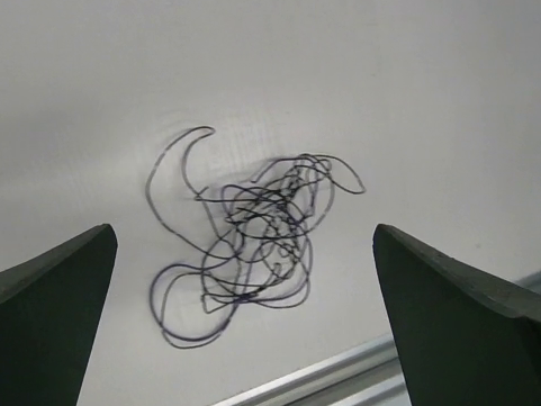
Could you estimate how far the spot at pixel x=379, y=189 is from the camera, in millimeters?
388
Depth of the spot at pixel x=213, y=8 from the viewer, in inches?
12.7
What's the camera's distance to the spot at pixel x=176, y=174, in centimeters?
32.3
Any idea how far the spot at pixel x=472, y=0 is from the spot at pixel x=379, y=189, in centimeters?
19.9
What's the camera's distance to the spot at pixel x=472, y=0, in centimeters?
40.7
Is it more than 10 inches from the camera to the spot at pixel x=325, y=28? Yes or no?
Yes
